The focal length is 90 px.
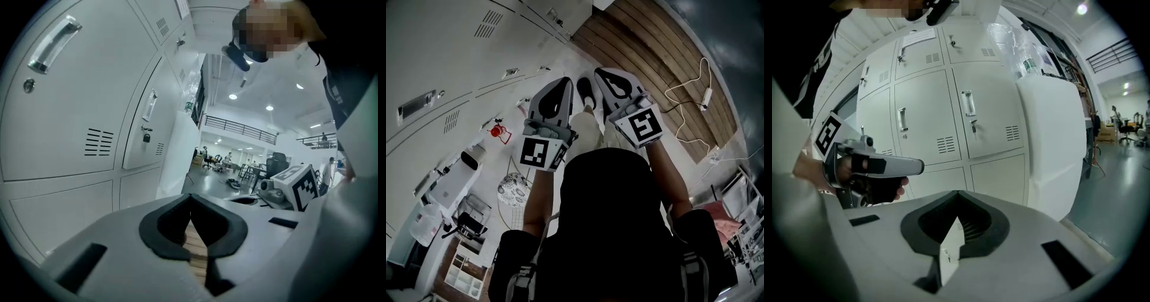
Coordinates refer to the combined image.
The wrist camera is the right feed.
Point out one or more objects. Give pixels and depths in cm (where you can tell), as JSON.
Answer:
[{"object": "chrome handle", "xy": [968, 103], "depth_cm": 33.7}, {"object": "tall white panel", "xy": [1049, 142]}]

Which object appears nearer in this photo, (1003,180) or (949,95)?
(949,95)

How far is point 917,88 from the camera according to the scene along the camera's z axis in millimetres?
328

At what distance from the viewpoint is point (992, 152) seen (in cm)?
35.3

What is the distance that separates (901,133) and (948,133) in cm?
21.1

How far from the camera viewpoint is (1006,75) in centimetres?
33.0

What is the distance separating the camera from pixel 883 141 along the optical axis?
34.4cm

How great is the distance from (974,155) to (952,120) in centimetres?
16.5

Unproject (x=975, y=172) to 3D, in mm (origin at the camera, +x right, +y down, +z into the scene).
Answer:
(57, 96, 366)

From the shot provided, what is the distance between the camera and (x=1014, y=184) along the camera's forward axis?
14.82 inches

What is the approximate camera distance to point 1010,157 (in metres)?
0.364

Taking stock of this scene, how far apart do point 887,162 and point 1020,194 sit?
53.9cm

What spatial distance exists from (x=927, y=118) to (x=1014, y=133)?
0.378 m

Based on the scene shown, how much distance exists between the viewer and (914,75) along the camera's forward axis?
320 millimetres

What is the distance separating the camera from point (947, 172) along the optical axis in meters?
0.364

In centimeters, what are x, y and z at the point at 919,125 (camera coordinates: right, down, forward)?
(-17.1, -9.7, 34.4)
